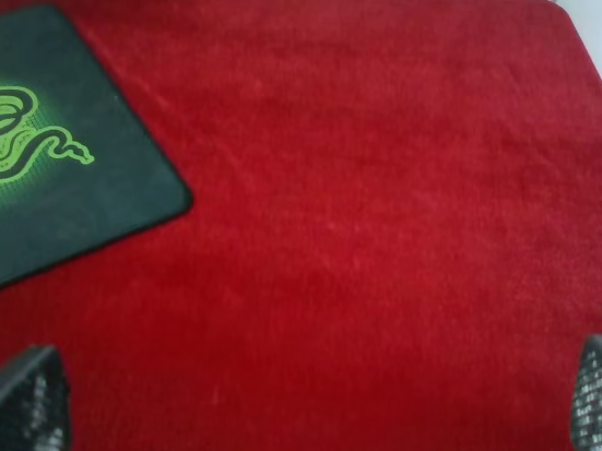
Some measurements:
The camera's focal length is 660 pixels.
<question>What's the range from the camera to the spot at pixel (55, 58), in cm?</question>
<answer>54.6 centimetres from the camera.</answer>
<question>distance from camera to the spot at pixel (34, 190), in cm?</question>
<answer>45.8 centimetres.</answer>
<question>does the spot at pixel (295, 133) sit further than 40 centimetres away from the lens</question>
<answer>Yes.</answer>
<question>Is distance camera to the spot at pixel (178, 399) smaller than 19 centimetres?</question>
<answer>No.</answer>
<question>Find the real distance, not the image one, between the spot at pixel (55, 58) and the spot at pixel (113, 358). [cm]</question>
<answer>My estimate is 28.0 centimetres.</answer>
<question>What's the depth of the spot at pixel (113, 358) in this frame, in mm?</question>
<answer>The spot at pixel (113, 358) sits about 390 millimetres away.</answer>
